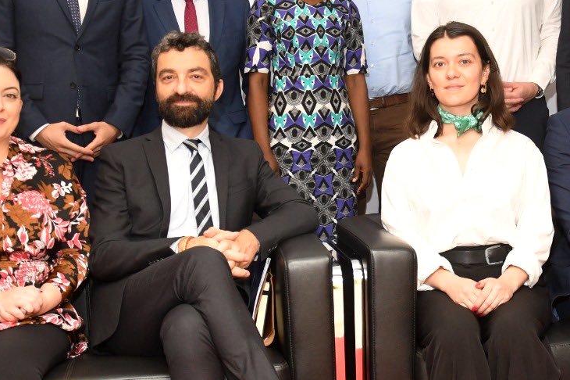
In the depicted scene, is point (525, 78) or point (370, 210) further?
point (370, 210)

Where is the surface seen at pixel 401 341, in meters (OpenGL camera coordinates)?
(0.31, -0.40, -2.45)

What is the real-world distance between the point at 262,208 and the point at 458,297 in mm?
704

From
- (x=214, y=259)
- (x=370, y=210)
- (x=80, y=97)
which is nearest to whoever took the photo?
(x=214, y=259)

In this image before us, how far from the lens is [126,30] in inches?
133

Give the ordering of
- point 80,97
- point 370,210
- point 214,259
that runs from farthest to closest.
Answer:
point 370,210, point 80,97, point 214,259

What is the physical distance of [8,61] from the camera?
2.64 meters

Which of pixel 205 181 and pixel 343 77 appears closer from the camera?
pixel 205 181

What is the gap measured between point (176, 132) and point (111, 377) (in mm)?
782

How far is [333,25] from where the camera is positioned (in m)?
3.40

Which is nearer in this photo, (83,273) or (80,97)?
(83,273)

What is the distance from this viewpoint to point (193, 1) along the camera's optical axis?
3592mm

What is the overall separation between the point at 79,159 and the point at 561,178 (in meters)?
1.64

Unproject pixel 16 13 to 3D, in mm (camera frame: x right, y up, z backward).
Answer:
(-930, 613, -3284)

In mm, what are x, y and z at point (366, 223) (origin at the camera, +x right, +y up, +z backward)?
(251, -101, -2815)

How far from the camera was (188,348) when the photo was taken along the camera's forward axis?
7.60 feet

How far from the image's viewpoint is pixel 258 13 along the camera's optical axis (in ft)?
11.3

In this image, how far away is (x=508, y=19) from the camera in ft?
11.8

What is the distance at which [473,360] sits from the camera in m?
2.37

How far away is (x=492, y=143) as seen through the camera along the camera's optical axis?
8.95 feet

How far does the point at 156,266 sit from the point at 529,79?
1853 millimetres

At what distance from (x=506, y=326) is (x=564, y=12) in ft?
5.63

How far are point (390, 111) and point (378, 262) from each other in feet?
4.62
